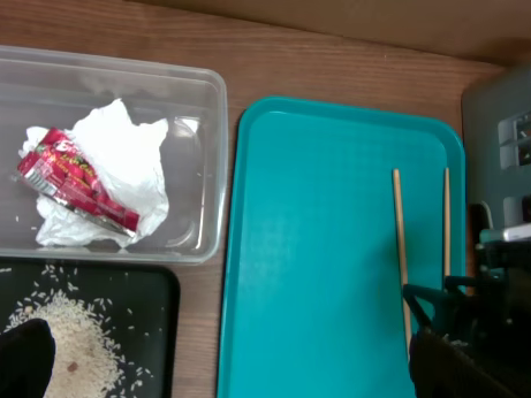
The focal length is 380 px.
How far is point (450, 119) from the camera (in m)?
0.52
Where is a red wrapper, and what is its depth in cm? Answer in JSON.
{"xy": [54, 168], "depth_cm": 37.7}
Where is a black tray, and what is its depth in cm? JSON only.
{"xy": [142, 286], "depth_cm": 42.3}
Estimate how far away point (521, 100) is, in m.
0.43
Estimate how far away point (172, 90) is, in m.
0.40
